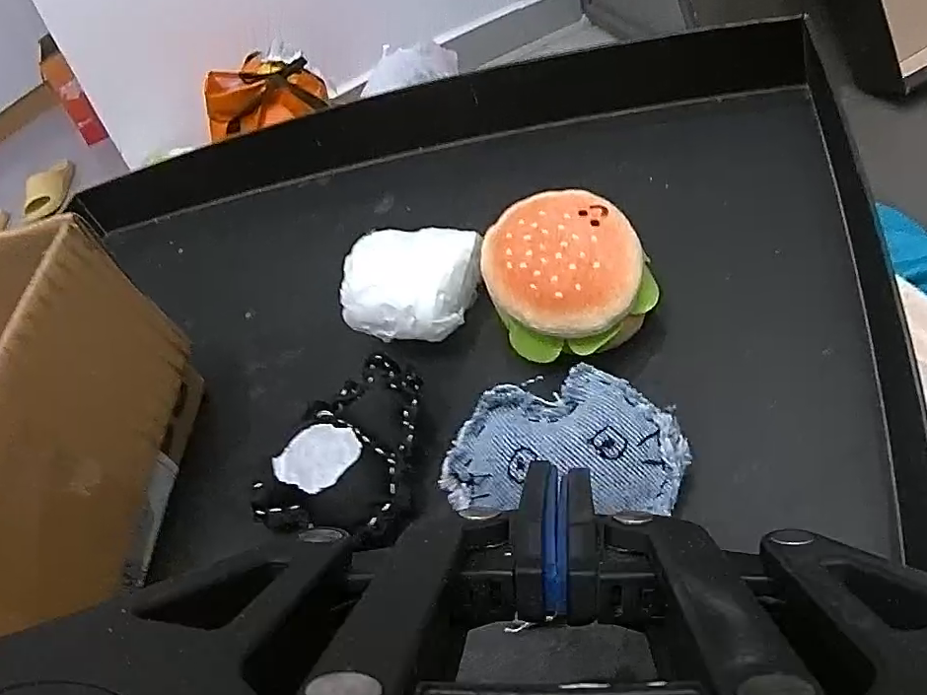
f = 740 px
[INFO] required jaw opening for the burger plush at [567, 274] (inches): 1.9
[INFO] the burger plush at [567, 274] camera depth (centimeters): 21.9
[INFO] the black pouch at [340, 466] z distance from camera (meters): 0.214
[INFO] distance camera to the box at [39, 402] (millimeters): 181
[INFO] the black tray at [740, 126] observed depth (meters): 0.280
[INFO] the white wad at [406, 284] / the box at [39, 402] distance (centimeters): 12.7
